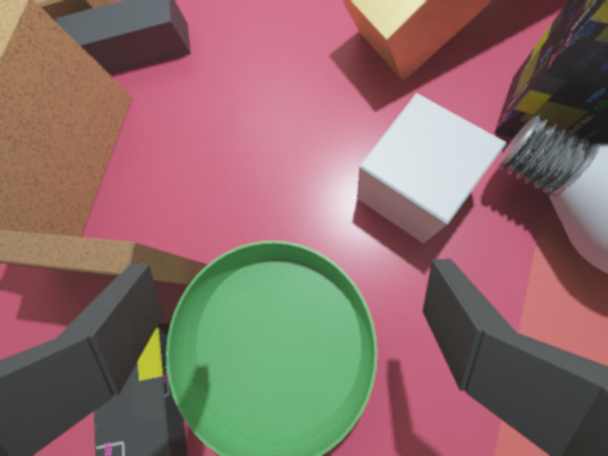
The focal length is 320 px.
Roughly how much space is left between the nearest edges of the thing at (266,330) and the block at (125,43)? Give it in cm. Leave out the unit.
14
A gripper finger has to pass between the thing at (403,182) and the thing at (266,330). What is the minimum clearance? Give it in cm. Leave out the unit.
4
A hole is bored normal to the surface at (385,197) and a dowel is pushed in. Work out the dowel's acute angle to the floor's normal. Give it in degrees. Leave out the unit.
90
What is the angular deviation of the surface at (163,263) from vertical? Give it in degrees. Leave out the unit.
0
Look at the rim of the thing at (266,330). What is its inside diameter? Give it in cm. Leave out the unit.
9
